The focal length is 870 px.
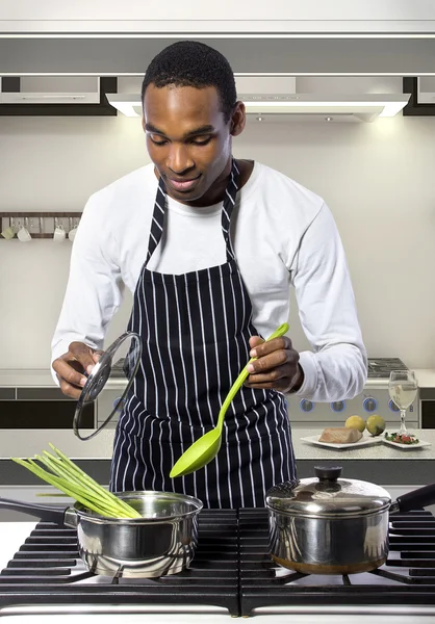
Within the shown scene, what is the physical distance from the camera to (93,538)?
1146 millimetres

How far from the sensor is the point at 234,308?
1.81 metres

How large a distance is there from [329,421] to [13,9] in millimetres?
2270

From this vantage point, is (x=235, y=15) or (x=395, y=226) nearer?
(x=235, y=15)

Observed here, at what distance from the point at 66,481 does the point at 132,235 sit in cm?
74

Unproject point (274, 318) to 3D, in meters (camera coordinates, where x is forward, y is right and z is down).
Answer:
(1.88, 0.12, 0.01)

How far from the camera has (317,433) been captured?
9.02ft

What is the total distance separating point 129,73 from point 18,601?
6.37ft

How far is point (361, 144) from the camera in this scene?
4.52m

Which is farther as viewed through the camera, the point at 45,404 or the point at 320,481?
the point at 45,404

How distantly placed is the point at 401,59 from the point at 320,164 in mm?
1877

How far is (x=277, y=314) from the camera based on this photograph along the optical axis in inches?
74.3

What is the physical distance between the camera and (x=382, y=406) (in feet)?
12.8

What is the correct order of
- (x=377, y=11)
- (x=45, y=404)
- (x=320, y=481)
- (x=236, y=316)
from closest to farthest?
(x=320, y=481)
(x=236, y=316)
(x=377, y=11)
(x=45, y=404)

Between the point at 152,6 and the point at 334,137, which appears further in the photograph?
the point at 334,137

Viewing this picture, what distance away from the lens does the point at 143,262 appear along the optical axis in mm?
1892

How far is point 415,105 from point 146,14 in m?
2.16

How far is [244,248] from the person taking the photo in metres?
1.85

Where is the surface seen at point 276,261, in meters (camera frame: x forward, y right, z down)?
(1.85, 0.12, -0.11)

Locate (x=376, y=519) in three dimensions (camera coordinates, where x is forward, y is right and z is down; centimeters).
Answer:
(117, 21, 28)

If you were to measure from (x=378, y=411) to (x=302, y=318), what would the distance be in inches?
82.5

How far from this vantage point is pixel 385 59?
8.76 ft

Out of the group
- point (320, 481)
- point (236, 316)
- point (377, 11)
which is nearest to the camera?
point (320, 481)
